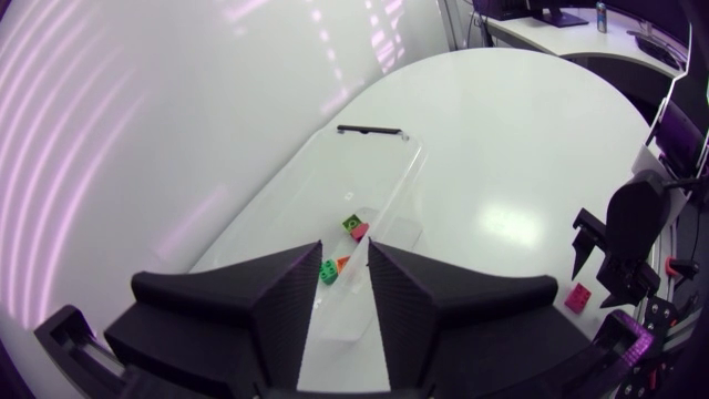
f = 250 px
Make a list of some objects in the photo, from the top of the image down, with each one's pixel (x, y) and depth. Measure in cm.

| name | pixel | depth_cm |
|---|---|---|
| clear plastic bin | [336, 175] | 44.1 |
| red toy block | [360, 231] | 41.7 |
| green toy block | [328, 274] | 39.9 |

